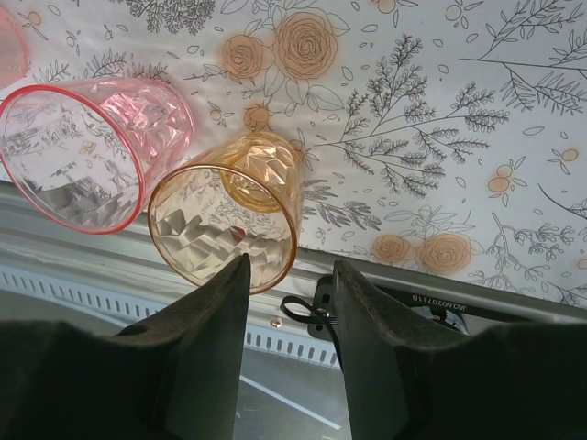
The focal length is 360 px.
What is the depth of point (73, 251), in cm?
35.2
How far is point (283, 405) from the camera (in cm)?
42.0
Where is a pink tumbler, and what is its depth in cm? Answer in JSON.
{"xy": [74, 147], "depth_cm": 24.0}
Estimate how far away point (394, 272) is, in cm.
29.6
